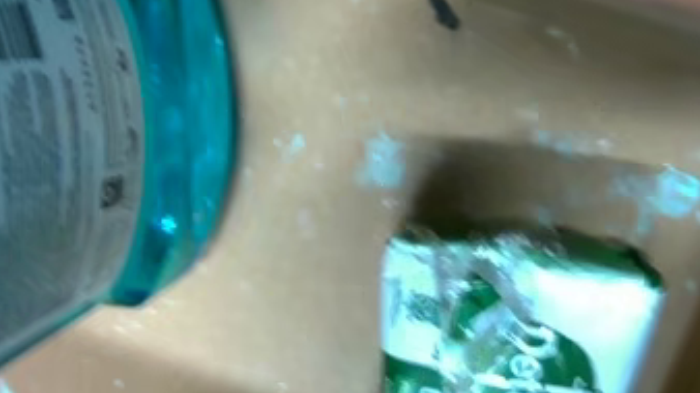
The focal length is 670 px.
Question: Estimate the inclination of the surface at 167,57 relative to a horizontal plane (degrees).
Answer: 86

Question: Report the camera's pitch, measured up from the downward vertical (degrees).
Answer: 19

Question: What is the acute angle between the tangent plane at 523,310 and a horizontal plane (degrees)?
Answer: 6

